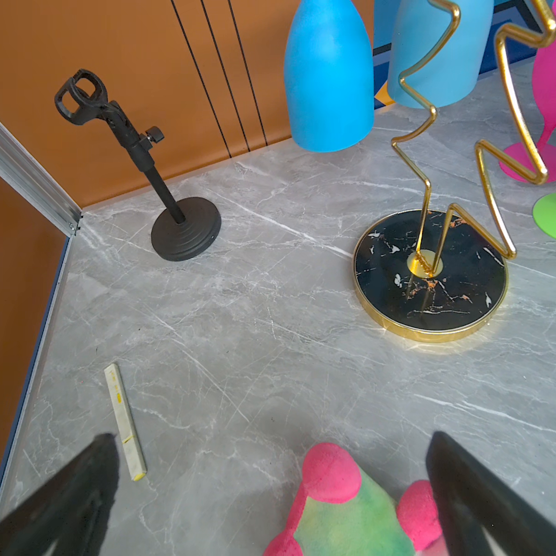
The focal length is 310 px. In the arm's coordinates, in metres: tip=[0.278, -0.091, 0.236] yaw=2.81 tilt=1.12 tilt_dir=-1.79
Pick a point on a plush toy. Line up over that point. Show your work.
Plush toy: at (344, 518)
Where the gripper would land: (316, 489)
Error right in the picture ≈ 0.017 m
Error up in the picture ≈ -0.014 m
Picture right, in the arm's axes = (cos(yaw), sin(yaw)) = (cos(2.81), sin(2.81)) = (-0.946, 0.326)
Picture up, in the arm's axes = (-sin(yaw), cos(yaw)) = (-0.326, -0.946)
Move = error right × picture right + error up × picture up = 0.017 × (-0.946, 0.326) + (-0.014) × (-0.326, -0.946) = (-0.012, 0.019) m
Target = tip + move = (0.278, -0.091) + (-0.012, 0.019) = (0.266, -0.072) m
Length of the move = √((-0.012)² + 0.019²) = 0.022 m
Lined up before moving (within 0.02 m)? 0.022 ≥ 0.02, so no
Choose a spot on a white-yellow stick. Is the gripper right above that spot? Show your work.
White-yellow stick: at (113, 377)
Where the gripper would land: (316, 489)
Error right in the picture ≈ -0.241 m
Error up in the picture ≈ 0.115 m
Picture right, in the arm's axes = (cos(yaw), sin(yaw)) = (cos(2.81), sin(2.81)) = (-0.946, 0.326)
Picture up, in the arm's axes = (-sin(yaw), cos(yaw)) = (-0.326, -0.946)
Move = error right × picture right + error up × picture up = -0.241 × (-0.946, 0.326) + 0.115 × (-0.326, -0.946) = (0.190, -0.187) m
Target = tip + move = (0.278, -0.091) + (0.190, -0.187) = (0.468, -0.278) m
Length of the move = √(0.190² + (-0.187)²) = 0.267 m
Lined up (within 0.02 m)? 0.267 ≥ 0.02, so no
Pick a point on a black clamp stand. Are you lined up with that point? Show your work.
Black clamp stand: at (187, 224)
Where the gripper would land: (316, 489)
Error right in the picture ≈ -0.170 m
Error up in the picture ≈ 0.317 m
Picture right, in the arm's axes = (cos(yaw), sin(yaw)) = (cos(2.81), sin(2.81)) = (-0.946, 0.326)
Picture up, in the arm's axes = (-sin(yaw), cos(yaw)) = (-0.326, -0.946)
Move = error right × picture right + error up × picture up = -0.170 × (-0.946, 0.326) + 0.317 × (-0.326, -0.946) = (0.057, -0.355) m
Target = tip + move = (0.278, -0.091) + (0.057, -0.355) = (0.335, -0.446) m
Length of the move = √(0.057² + (-0.355)²) = 0.360 m
Lined up (within 0.02 m)? 0.360 ≥ 0.02, so no
